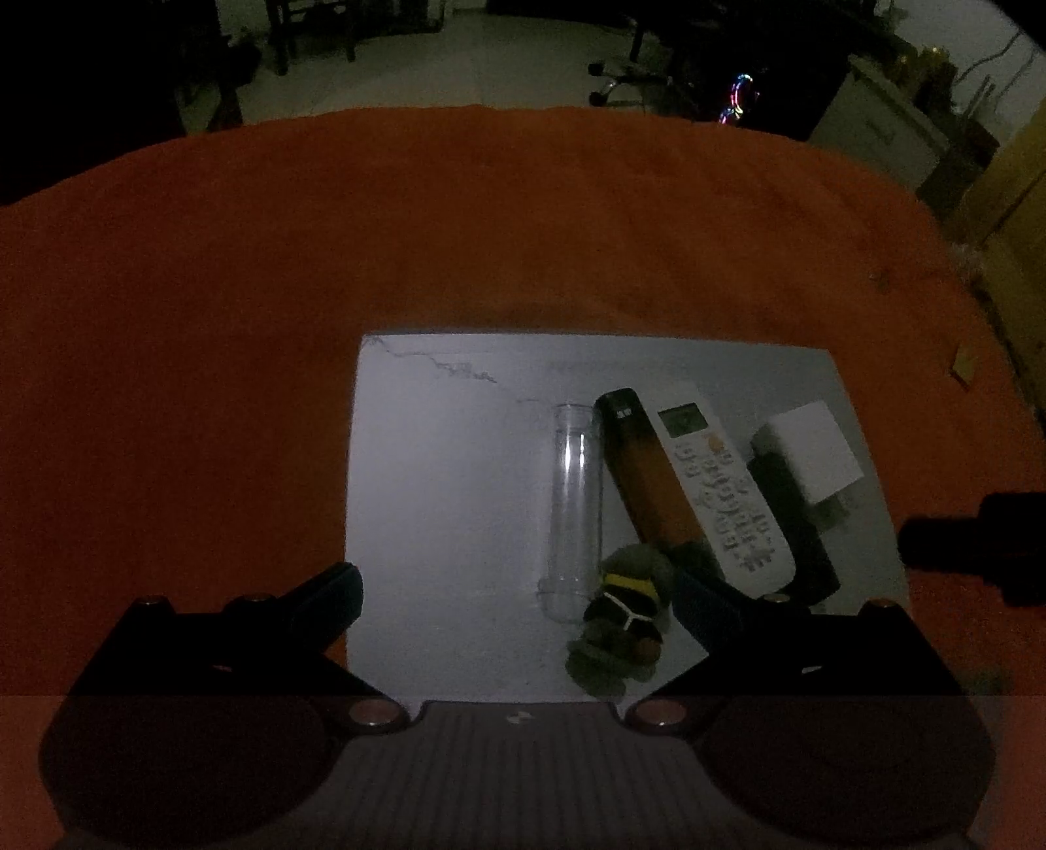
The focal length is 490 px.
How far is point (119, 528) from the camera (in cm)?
25.3
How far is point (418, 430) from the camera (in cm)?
26.7
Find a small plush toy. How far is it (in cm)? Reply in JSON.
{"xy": [622, 620], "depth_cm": 20.6}
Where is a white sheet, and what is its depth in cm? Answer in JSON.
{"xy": [452, 458], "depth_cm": 26.3}
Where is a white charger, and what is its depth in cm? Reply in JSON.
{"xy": [812, 450], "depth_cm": 25.7}
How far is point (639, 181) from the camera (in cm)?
43.8
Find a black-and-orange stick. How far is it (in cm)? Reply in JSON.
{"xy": [644, 474], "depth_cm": 24.8}
